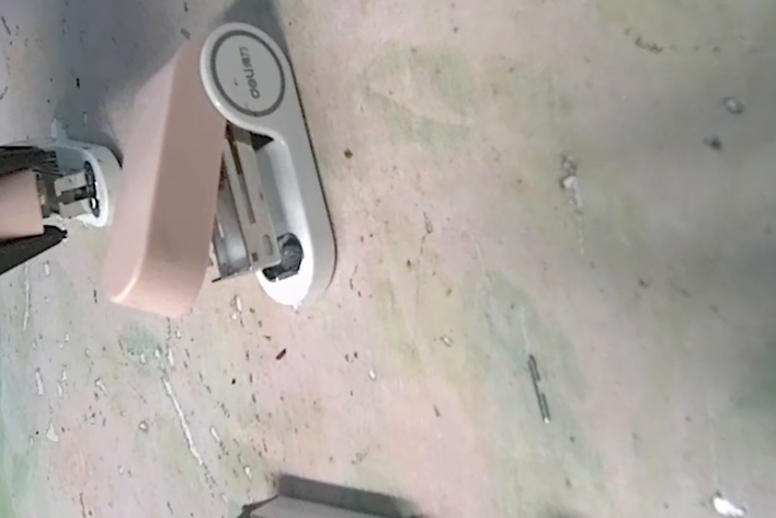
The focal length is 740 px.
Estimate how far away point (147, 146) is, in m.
0.171
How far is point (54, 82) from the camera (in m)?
0.308
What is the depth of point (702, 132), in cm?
11.8
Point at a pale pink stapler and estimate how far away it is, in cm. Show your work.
Pixel: (220, 195)
Edges: (121, 175), (313, 160)
Span in the image = sqrt((313 - 121)**2 + (175 - 160)**2) = 193 px
True span ~ 4.6 cm
Depth = focal length * true span / span in the image = 740 * 4.6 / 193 = 17.6 cm
